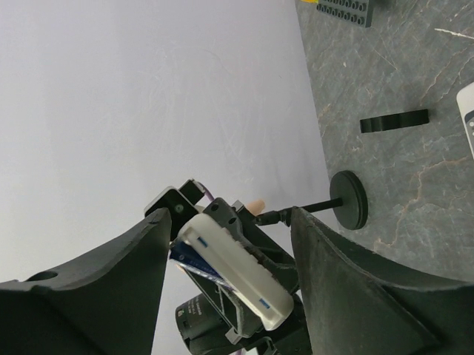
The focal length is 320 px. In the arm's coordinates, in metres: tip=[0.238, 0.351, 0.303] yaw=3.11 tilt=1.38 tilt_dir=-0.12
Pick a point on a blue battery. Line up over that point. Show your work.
Blue battery: at (191, 259)
Spot straight below the gripper: right of the image
Offset right in the image ≈ 0.023 m (as if seen from straight overhead; perspective puts the point's pixel left of the landing spot)
Offset up in the image ≈ 0.005 m
Image right, in the arm's axes = (cos(yaw), sin(yaw)) = (cos(3.11), sin(3.11)) = (-1.000, 0.032)
Image up, in the arm's axes = (-sin(yaw), cos(yaw)) = (-0.032, -1.000)
Move = offset right × image right + offset up × image up = 0.023 × (-1.000, 0.032) + 0.005 × (-0.032, -1.000) = (-0.023, -0.004) m
Goal = tip + move = (0.238, 0.351) + (-0.023, -0.004) = (0.215, 0.347) m
Length of the move = √((-0.023)² + (-0.004)²) = 0.023 m
Already lined up (within 0.02 m)? 0.023 ≥ 0.02, so no
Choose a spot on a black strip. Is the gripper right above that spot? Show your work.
Black strip: at (395, 120)
Spot straight below the gripper: right of the image
Offset right in the image ≈ -0.179 m
Offset up in the image ≈ -0.106 m
Image right, in the arm's axes = (cos(yaw), sin(yaw)) = (cos(3.11), sin(3.11)) = (-1.000, 0.032)
Image up, in the arm's axes = (-sin(yaw), cos(yaw)) = (-0.032, -1.000)
Move = offset right × image right + offset up × image up = -0.179 × (-1.000, 0.032) + (-0.106) × (-0.032, -1.000) = (0.182, 0.100) m
Goal = tip + move = (0.238, 0.351) + (0.182, 0.100) = (0.420, 0.451) m
Length of the move = √(0.182² + 0.100²) = 0.208 m
Lined up (within 0.02 m)? 0.208 ≥ 0.02, so no
